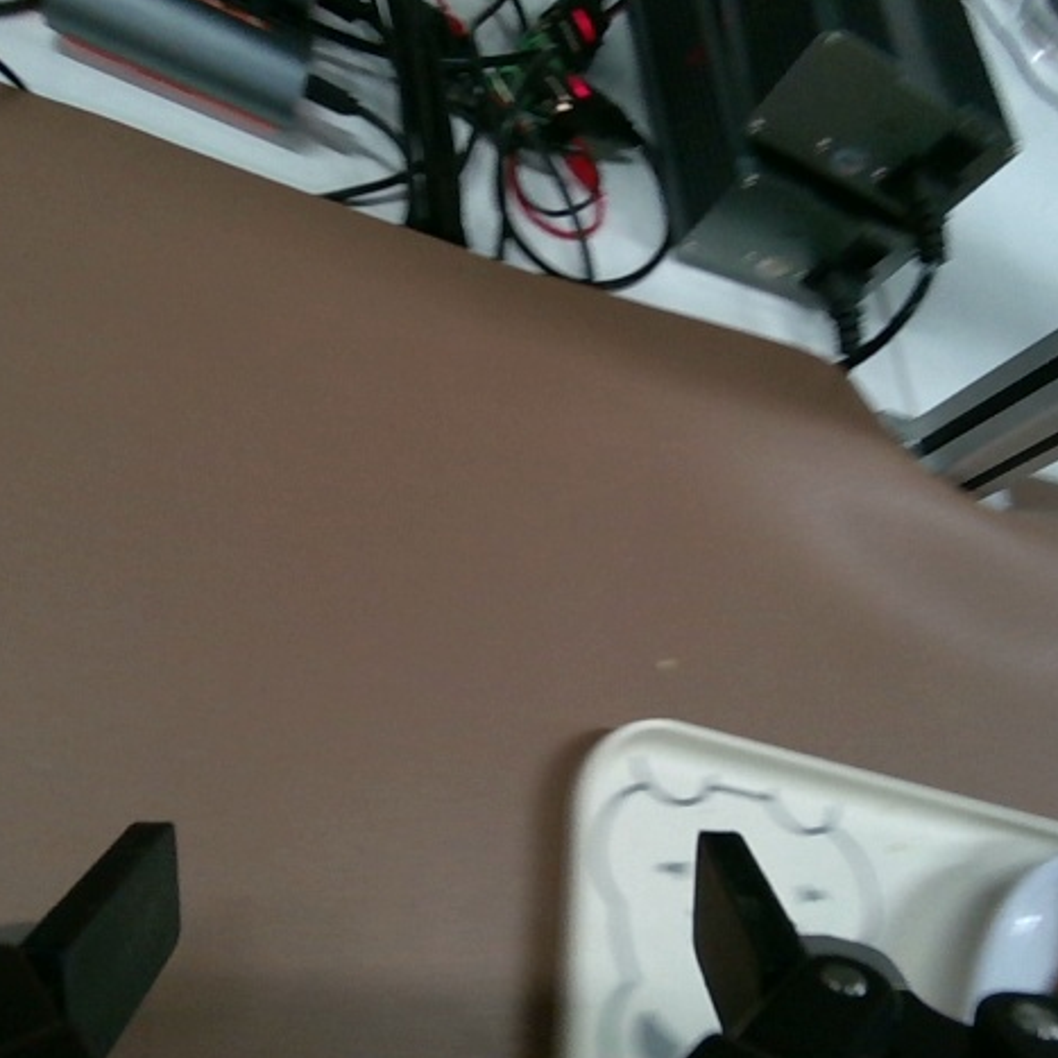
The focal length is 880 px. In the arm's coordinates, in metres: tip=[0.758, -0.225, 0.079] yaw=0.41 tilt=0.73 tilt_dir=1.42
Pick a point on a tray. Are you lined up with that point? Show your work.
Tray: pixel (898, 866)
Where the gripper would land if it went straight down: (320, 927)
Error right in the image ≈ 0.218 m
Error up in the image ≈ 0.027 m
Image right, in the arm's axes = (cos(yaw), sin(yaw)) = (cos(0.41), sin(0.41)) = (0.917, 0.399)
Image up, in the arm's axes = (-sin(yaw), cos(yaw)) = (-0.399, 0.917)
Move = error right · image right + error up · image up = 0.218 · (0.917, 0.399) + 0.027 · (-0.399, 0.917) = (0.189, 0.112) m
Target = tip + move = (0.758, -0.225) + (0.189, 0.112) = (0.947, -0.113) m
Length of the move = √(0.189² + 0.112²) = 0.220 m
Lined up (within 0.02 m)? 0.220 ≥ 0.02, so no
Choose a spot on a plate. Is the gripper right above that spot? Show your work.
Plate: pixel (1022, 954)
Where the gripper would land if it went straight down: (320, 927)
Error right in the image ≈ 0.253 m
Error up in the image ≈ -0.003 m
Image right, in the arm's axes = (cos(yaw), sin(yaw)) = (cos(0.41), sin(0.41)) = (0.917, 0.399)
Image up, in the arm's axes = (-sin(yaw), cos(yaw)) = (-0.399, 0.917)
Move = error right · image right + error up · image up = 0.253 · (0.917, 0.399) + (-0.003) · (-0.399, 0.917) = (0.233, 0.098) m
Target = tip + move = (0.758, -0.225) + (0.233, 0.098) = (0.991, -0.127) m
Length of the move = √(0.233² + 0.098²) = 0.253 m
Lined up (within 0.02 m)? 0.253 ≥ 0.02, so no
